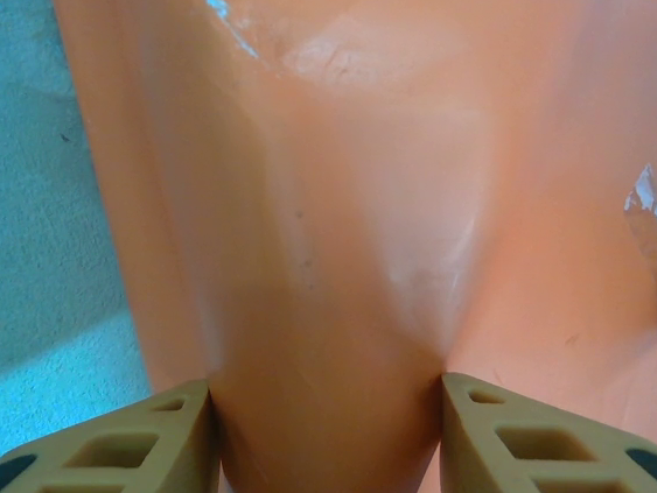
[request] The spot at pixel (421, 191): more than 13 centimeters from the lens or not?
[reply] nope
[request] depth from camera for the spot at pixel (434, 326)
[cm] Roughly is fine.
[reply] 8 centimeters
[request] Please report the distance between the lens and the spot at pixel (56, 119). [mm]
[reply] 101 millimeters
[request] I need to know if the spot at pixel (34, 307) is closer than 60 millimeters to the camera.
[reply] nope
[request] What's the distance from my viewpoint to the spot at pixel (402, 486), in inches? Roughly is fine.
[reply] 3 inches
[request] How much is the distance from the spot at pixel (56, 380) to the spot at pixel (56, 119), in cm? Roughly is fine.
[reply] 6 centimeters
